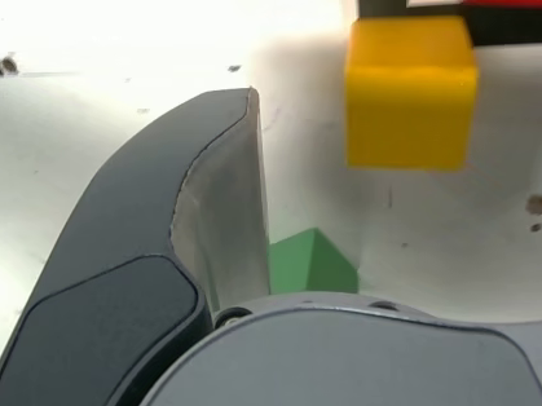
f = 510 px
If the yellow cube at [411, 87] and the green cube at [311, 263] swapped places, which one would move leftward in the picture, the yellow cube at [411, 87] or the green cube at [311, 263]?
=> The yellow cube.
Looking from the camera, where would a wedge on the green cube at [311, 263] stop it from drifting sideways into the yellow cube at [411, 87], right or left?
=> Right.
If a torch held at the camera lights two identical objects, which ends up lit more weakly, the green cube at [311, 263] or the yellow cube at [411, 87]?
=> The green cube.
